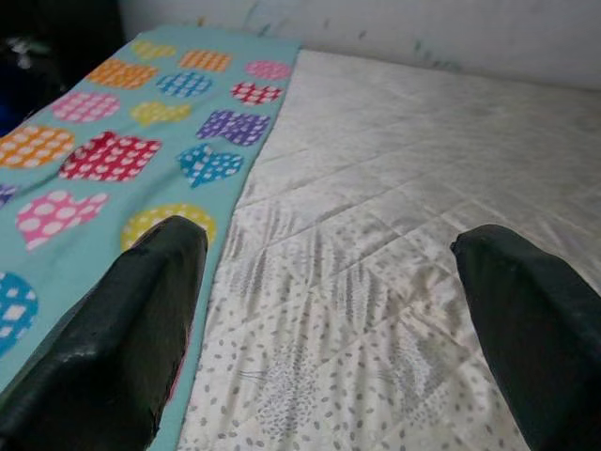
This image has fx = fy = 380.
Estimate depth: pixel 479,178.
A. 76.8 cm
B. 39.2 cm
A
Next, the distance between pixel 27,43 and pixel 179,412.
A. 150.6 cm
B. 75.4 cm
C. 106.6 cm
C
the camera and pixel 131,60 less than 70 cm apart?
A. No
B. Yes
A
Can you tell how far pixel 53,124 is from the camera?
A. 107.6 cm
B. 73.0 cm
B
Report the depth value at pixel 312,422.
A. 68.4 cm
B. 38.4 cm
B
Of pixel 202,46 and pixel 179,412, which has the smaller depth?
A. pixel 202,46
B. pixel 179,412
B
